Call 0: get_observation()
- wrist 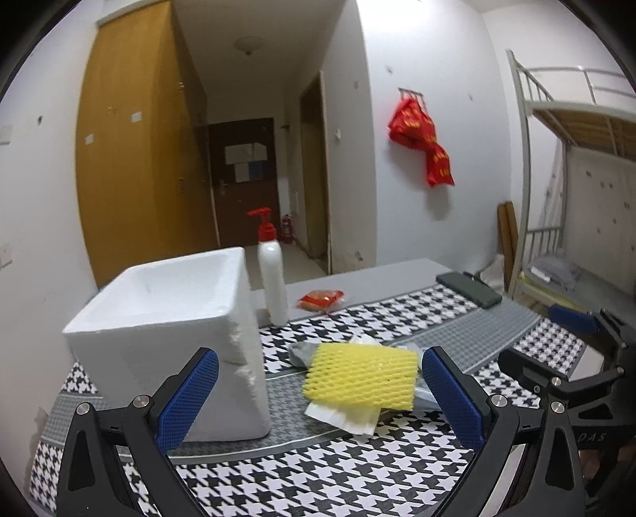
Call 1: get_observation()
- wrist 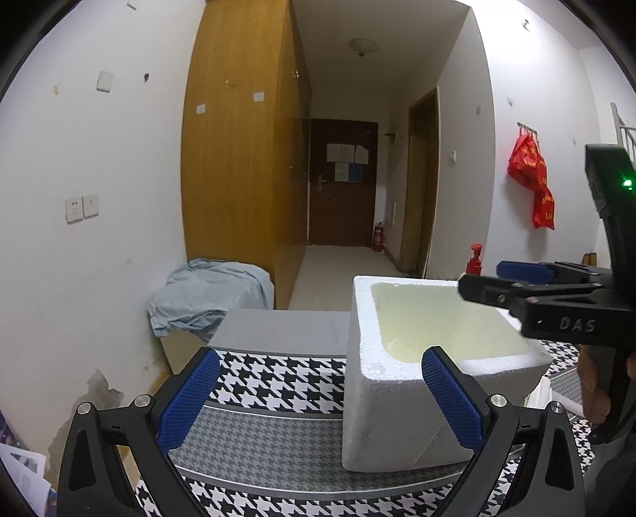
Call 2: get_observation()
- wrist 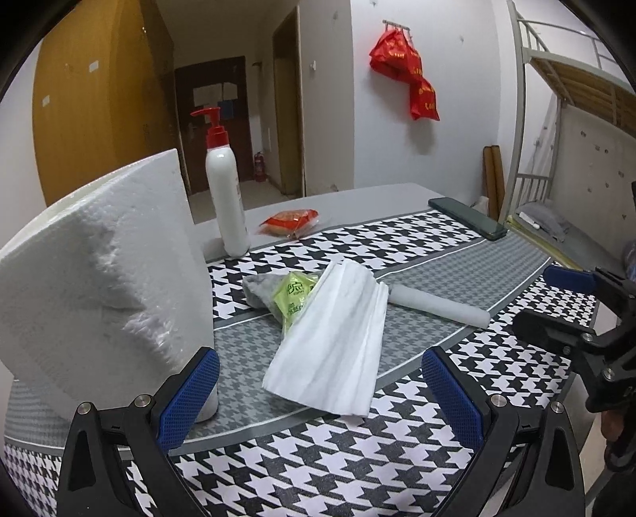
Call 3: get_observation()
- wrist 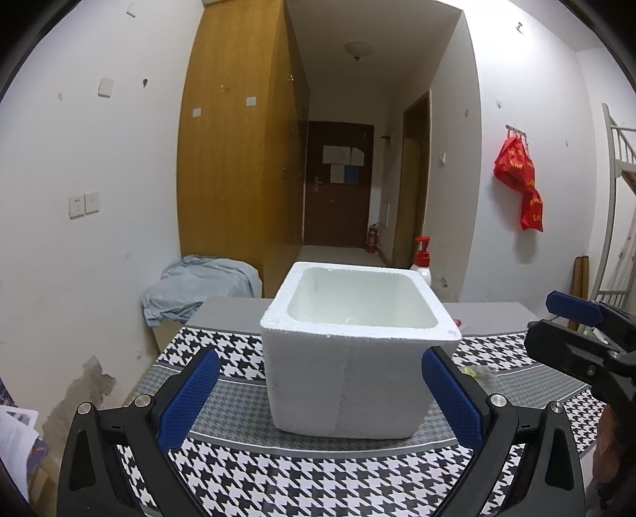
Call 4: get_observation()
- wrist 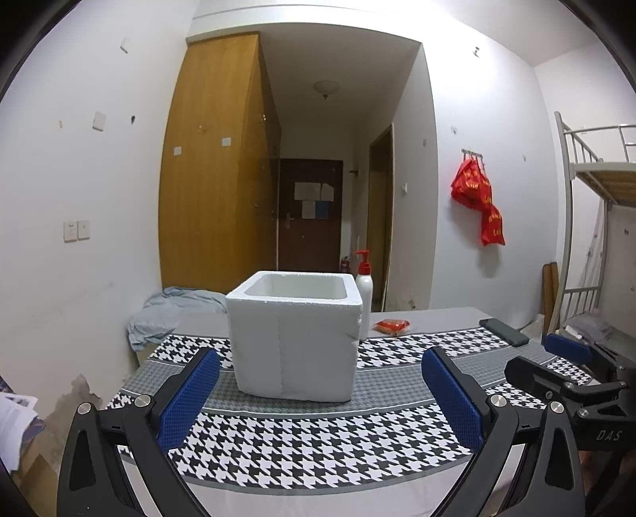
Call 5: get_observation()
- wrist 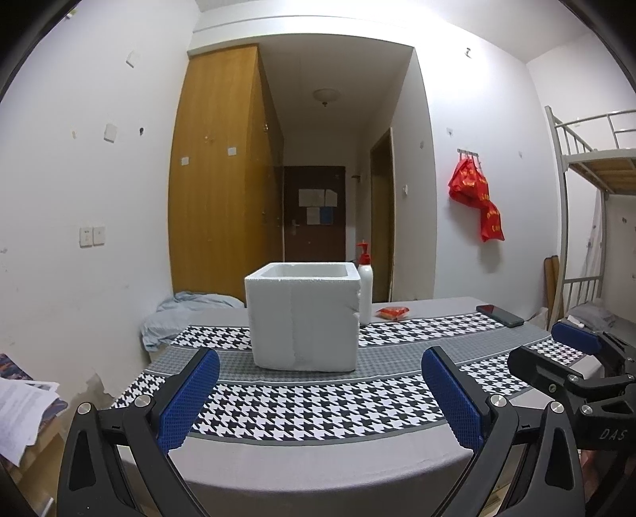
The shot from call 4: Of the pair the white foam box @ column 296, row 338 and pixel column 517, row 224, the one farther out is pixel column 517, row 224.
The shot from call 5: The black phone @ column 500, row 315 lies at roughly 55 cm from the camera.
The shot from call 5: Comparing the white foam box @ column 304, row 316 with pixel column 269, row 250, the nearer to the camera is the white foam box @ column 304, row 316.
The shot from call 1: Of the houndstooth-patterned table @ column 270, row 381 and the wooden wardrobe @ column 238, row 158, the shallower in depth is the houndstooth-patterned table.
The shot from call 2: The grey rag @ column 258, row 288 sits 22 cm from the camera.
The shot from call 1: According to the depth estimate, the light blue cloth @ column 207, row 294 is 110 cm from the camera.
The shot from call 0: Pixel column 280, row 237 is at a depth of 393 cm.
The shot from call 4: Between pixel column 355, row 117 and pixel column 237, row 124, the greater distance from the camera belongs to pixel column 355, row 117.
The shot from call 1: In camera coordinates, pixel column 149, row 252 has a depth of 101 cm.
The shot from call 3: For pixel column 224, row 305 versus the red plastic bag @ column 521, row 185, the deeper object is the red plastic bag @ column 521, row 185.
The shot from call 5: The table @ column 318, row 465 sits 20 cm from the camera.
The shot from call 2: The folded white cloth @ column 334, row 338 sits 16 cm from the camera.
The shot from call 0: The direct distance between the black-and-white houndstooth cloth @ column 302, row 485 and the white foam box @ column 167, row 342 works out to 17 cm.
